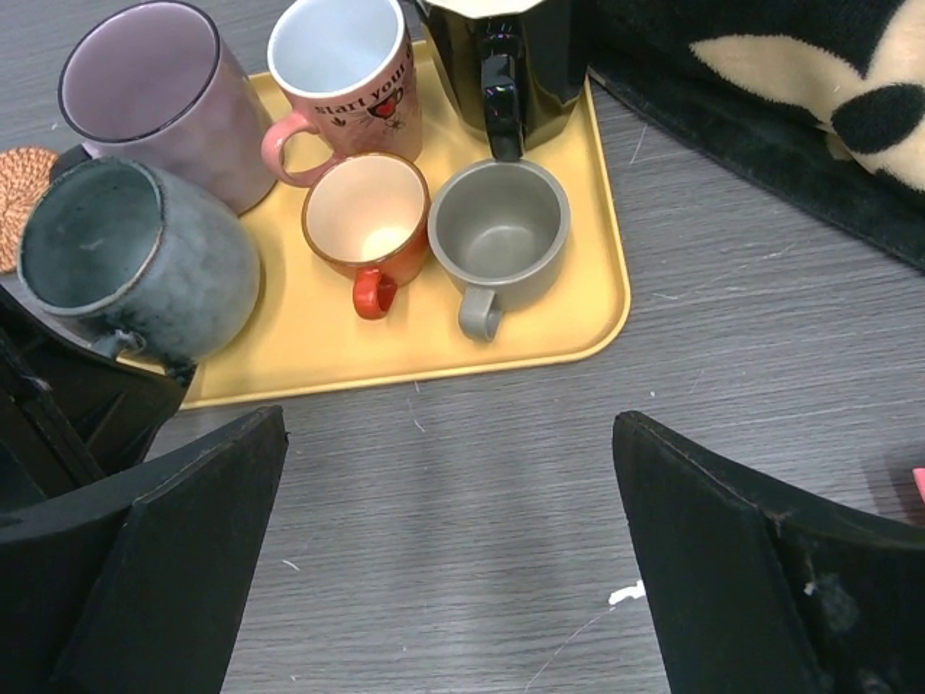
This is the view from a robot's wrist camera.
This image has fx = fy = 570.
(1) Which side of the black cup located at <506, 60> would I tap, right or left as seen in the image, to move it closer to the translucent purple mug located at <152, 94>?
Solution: right
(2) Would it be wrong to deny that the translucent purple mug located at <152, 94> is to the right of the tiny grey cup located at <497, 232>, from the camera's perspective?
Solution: no
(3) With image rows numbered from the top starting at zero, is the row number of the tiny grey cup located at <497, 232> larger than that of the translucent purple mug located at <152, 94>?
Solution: yes
